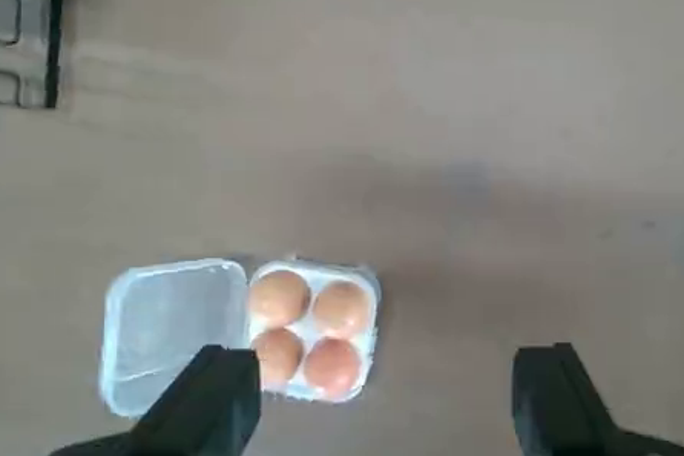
[request] Test: the orange-brown egg seen at (342, 309) width greater than 0.064 m? Reply YES or NO.
[reply] NO.
